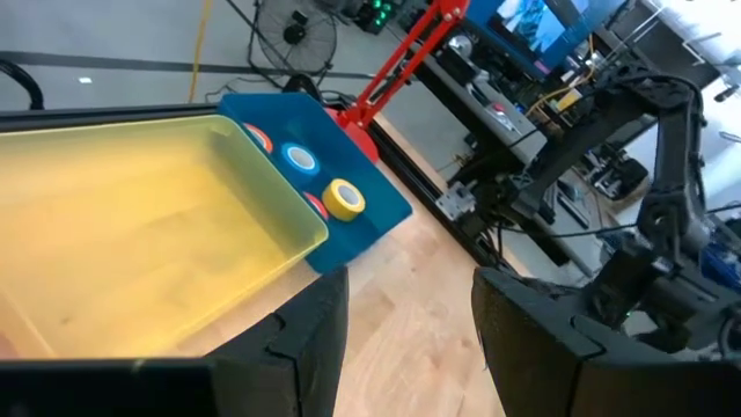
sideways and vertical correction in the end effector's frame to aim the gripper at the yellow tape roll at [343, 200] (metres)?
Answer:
Left by 0.054 metres / down by 0.111 metres
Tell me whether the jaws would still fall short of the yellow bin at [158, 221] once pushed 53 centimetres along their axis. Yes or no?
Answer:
No
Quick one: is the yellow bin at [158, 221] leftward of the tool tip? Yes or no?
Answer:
Yes
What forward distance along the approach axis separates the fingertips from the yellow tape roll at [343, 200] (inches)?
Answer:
Around 16.1 inches
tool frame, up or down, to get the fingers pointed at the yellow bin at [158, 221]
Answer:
Down
